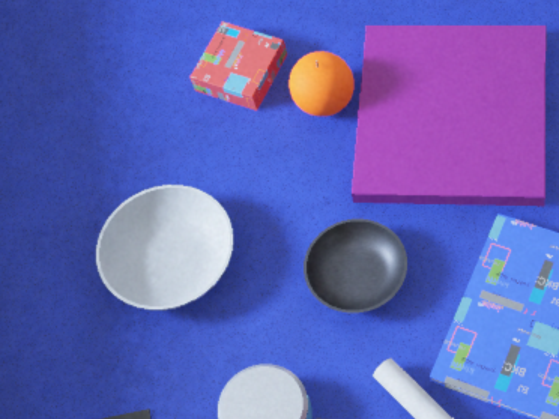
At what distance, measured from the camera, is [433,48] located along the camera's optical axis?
1.19 m

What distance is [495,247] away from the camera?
1.08 meters

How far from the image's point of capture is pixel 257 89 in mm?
1197

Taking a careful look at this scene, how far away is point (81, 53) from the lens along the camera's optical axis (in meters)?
1.29

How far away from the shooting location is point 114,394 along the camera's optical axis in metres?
1.08

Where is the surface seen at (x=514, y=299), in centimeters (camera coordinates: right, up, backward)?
(22.8, -8.7, -104.6)

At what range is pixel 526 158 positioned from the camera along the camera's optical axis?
1.11 m

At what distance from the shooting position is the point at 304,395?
1.01 metres

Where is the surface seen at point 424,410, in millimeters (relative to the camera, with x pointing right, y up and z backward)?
(133, -185, -996)

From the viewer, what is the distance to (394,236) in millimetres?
1088

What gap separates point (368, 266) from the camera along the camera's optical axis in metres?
1.10
